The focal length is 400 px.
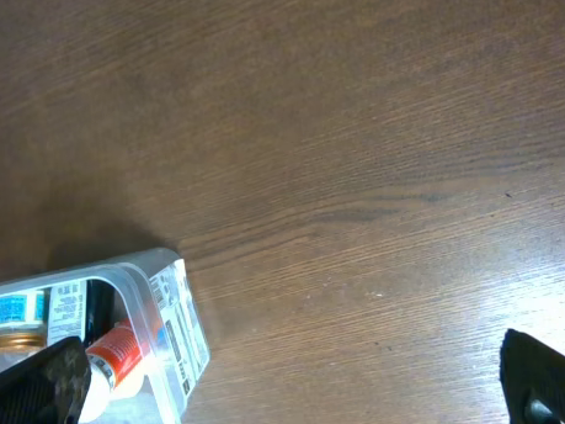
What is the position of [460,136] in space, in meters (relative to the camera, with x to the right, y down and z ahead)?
(0.128, -0.054, 0.287)

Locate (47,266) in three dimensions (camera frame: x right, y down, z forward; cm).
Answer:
(-21.4, 5.0, 36.0)

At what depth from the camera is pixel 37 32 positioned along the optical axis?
0.327m

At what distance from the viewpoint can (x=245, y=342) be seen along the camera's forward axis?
340mm

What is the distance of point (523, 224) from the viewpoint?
28.9cm

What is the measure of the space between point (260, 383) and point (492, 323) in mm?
195

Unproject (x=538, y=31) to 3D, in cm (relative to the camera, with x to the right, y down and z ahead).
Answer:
(17.3, -12.2, 26.9)

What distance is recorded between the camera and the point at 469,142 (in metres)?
0.287

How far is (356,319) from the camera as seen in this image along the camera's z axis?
32.1 cm

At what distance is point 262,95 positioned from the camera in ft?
1.002

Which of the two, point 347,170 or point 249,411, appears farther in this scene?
point 249,411

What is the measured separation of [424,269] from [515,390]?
9.08 inches

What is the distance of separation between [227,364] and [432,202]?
217 mm

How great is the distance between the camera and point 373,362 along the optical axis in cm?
32.4

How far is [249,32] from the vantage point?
300mm

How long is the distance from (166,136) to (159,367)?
177 millimetres

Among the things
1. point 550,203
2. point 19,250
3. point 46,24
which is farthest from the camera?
point 19,250

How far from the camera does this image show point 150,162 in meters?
0.328

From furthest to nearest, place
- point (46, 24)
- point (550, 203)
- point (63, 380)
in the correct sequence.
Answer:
1. point (46, 24)
2. point (550, 203)
3. point (63, 380)

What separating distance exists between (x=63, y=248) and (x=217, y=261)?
0.144 meters

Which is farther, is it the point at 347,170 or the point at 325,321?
the point at 325,321

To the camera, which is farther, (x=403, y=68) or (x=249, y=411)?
(x=249, y=411)

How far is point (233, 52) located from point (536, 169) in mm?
237
